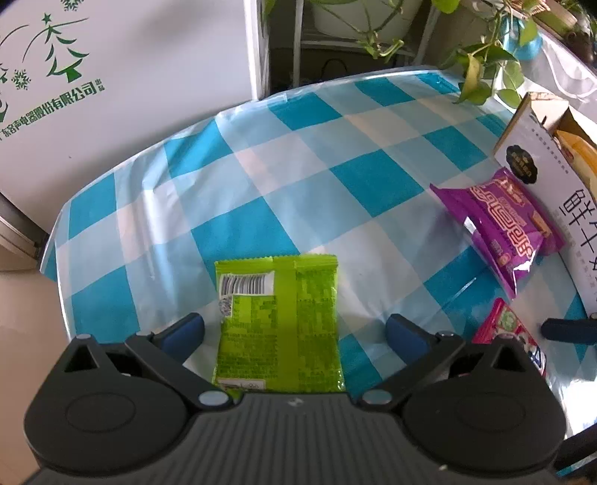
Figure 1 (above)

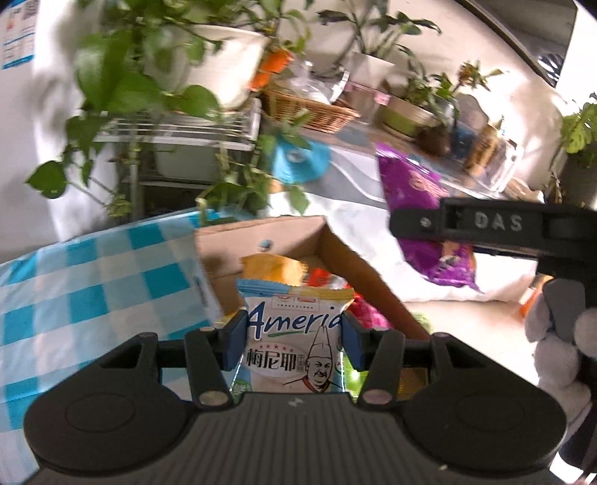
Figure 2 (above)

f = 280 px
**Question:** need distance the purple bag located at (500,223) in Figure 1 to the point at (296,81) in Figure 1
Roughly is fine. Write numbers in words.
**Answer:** forty-six centimetres

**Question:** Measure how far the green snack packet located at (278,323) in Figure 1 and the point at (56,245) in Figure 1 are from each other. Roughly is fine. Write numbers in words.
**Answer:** twenty-one centimetres

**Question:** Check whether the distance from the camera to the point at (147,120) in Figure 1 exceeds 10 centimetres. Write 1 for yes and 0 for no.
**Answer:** 1

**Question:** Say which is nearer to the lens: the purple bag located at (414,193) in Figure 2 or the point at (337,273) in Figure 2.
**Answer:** the purple bag located at (414,193) in Figure 2

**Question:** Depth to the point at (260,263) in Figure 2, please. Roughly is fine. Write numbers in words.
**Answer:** twenty-eight centimetres

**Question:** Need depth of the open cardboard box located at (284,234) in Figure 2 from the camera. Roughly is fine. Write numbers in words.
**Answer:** thirty-seven centimetres

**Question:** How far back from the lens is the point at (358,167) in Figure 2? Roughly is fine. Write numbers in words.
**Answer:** forty-nine centimetres

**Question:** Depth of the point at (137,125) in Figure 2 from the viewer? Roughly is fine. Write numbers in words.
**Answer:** twenty-nine centimetres

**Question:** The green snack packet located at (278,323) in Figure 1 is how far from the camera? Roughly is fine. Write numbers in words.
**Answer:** fourteen centimetres

